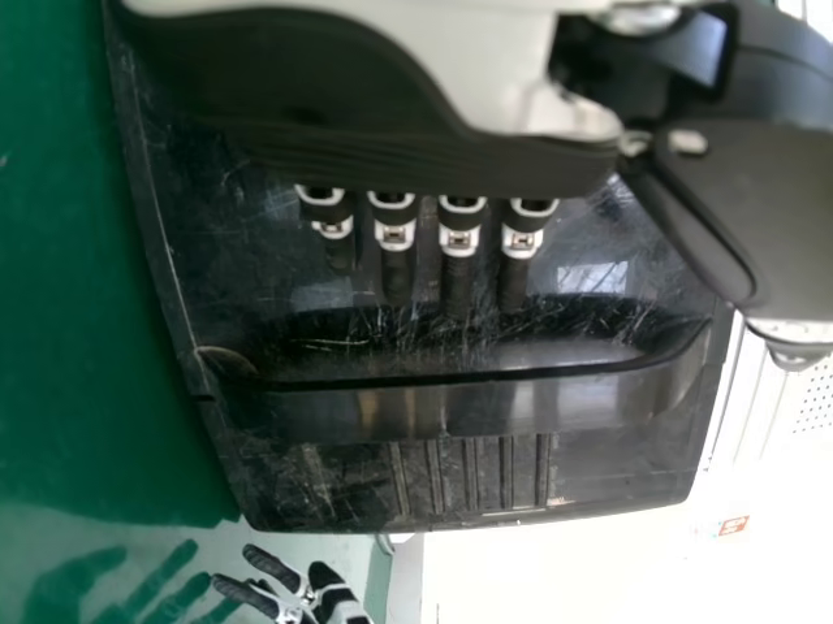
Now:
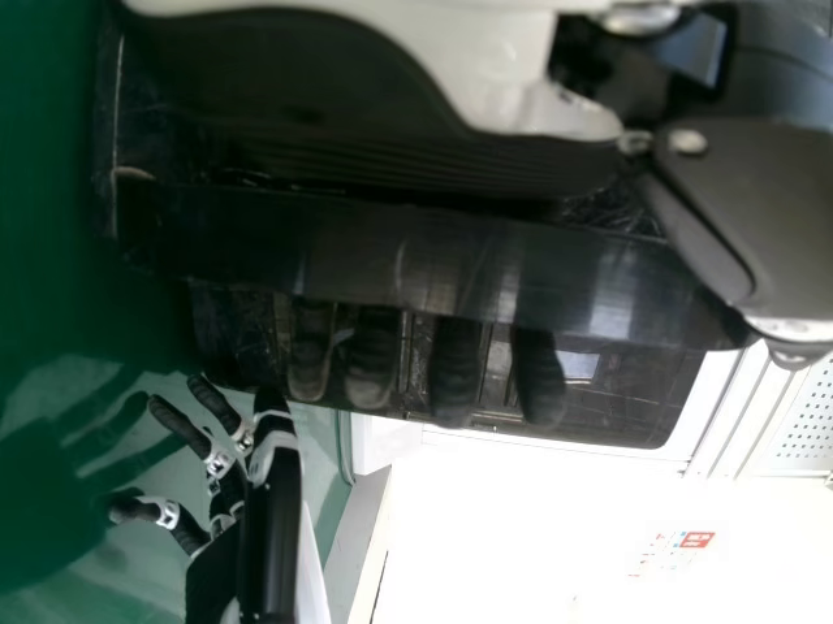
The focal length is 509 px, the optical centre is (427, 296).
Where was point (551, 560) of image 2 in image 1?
[598, 576]
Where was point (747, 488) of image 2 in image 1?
[771, 467]
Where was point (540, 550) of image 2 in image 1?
[586, 569]
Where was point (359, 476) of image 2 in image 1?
[397, 544]
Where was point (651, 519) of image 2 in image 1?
[685, 517]
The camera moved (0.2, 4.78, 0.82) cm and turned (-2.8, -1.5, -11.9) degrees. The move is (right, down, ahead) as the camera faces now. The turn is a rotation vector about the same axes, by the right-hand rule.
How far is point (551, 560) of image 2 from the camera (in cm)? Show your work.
In image 1: (598, 576)
Lens distortion: too large to triangulate
Estimated depth ≈ 71.8 cm
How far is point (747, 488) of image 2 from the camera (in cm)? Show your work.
In image 1: (771, 467)
Lens distortion: too large to triangulate
Estimated depth ≈ 60.5 cm
